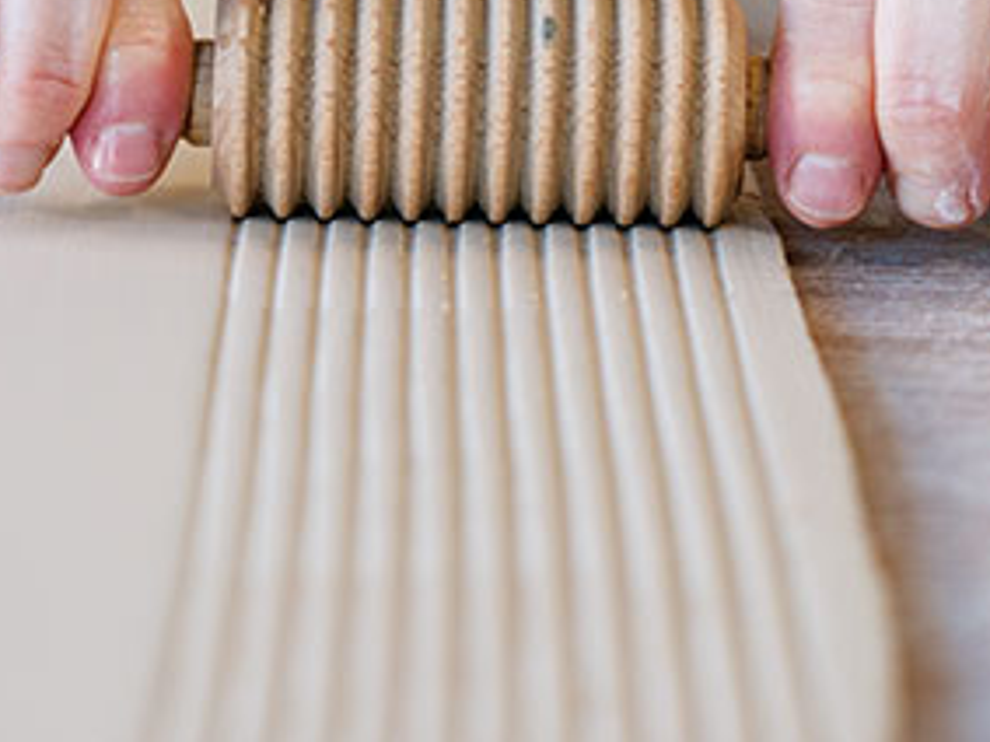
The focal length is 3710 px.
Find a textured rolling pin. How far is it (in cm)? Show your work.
Pixel: (481, 96)
Endpoints: (194, 96), (760, 103)
Size in the image = √((760 - 194)² + (103 - 96)²) = 566 px
True size ≈ 9.3 cm
Depth = focal length · true size / size in the image = 3710 · 9.3 / 566 = 61.0 cm
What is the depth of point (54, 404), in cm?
55.8
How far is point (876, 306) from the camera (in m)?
0.604
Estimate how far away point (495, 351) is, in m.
0.578
